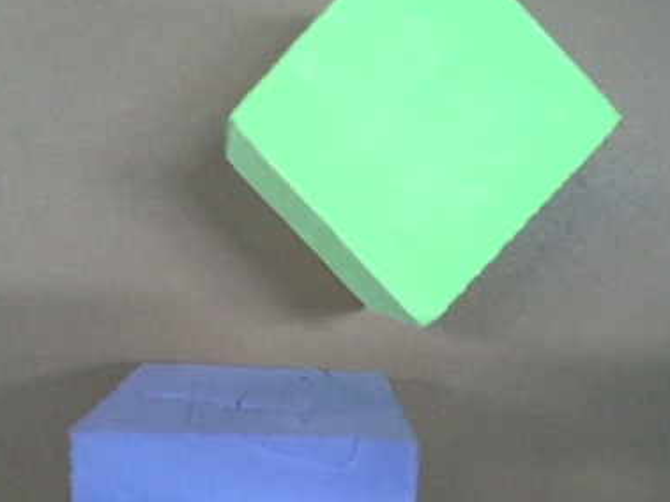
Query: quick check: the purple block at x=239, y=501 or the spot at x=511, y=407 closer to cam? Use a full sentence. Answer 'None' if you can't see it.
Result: Comparing the purple block at x=239, y=501 and the spot at x=511, y=407, the smaller distance from the camera belongs to the purple block at x=239, y=501.
